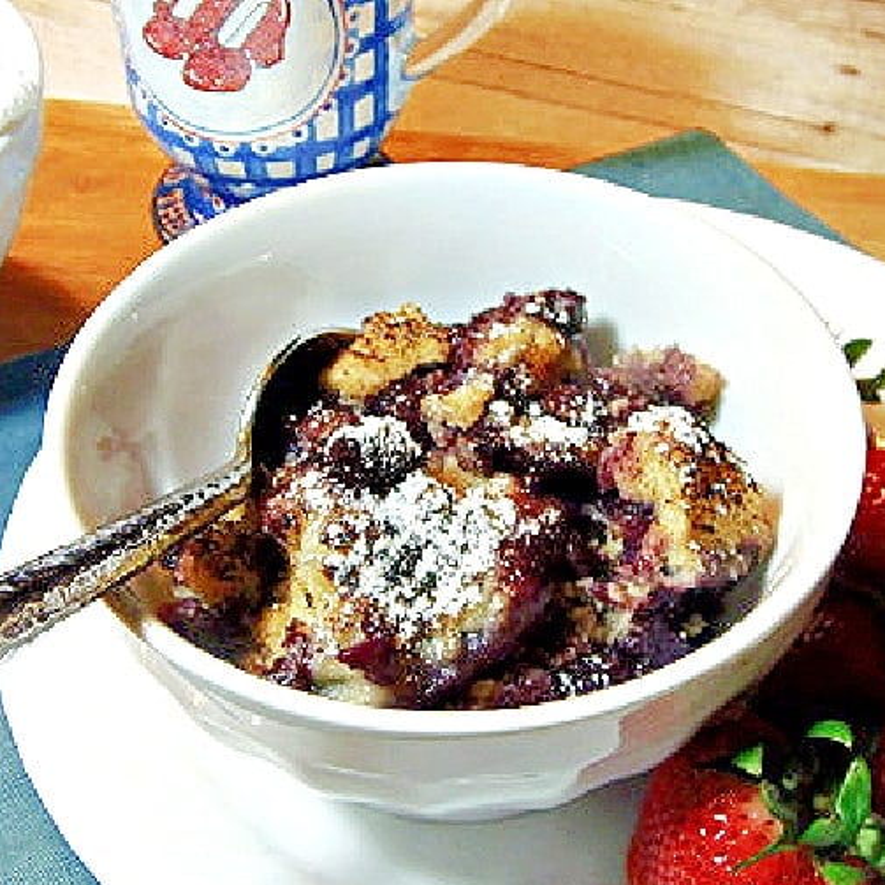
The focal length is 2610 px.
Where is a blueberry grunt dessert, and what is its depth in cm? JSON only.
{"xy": [482, 521], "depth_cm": 43.1}
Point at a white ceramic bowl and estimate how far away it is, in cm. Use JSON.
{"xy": [460, 270], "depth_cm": 49.2}
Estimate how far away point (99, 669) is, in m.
0.460
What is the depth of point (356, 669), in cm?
41.5
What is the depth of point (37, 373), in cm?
55.1
